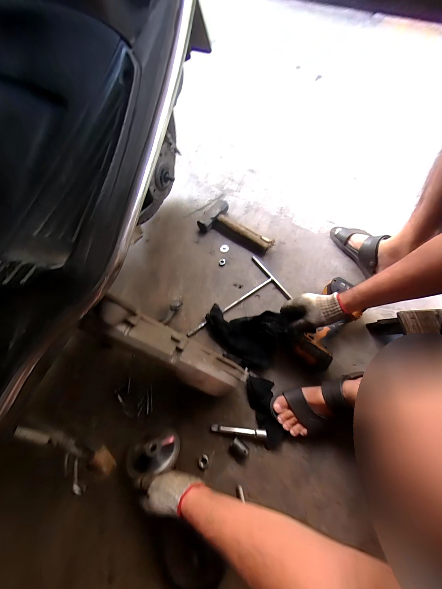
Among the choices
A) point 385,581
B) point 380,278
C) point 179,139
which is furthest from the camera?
point 179,139

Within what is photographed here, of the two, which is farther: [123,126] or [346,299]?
[346,299]

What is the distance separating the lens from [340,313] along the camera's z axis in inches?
16.99

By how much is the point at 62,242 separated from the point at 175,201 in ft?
2.279

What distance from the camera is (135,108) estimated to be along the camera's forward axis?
257 mm

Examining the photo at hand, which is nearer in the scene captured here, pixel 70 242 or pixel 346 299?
pixel 70 242

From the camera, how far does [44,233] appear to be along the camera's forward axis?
240 mm

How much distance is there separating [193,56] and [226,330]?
0.848 metres

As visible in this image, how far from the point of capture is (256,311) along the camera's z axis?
641mm

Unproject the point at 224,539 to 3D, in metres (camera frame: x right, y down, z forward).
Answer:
(0.005, 0.321, 0.287)

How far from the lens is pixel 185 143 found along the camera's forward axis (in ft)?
3.748

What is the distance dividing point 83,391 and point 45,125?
54.1cm

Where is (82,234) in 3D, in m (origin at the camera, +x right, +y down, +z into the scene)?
(-0.150, -0.065, 0.237)

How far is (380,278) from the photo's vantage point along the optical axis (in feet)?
1.296

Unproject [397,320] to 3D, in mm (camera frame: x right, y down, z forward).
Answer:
(427, 63, 528)

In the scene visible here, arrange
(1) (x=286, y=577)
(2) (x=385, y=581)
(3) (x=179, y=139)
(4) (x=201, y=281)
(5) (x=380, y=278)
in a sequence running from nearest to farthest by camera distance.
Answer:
(2) (x=385, y=581) < (1) (x=286, y=577) < (5) (x=380, y=278) < (4) (x=201, y=281) < (3) (x=179, y=139)

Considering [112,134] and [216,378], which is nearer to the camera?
[112,134]

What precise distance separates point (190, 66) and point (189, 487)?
1.128 metres

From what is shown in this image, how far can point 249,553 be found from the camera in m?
0.262

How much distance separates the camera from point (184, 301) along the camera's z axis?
2.163 ft

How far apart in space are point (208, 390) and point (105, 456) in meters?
0.224

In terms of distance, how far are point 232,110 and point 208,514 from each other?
1.161 metres

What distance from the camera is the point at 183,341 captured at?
39.7cm
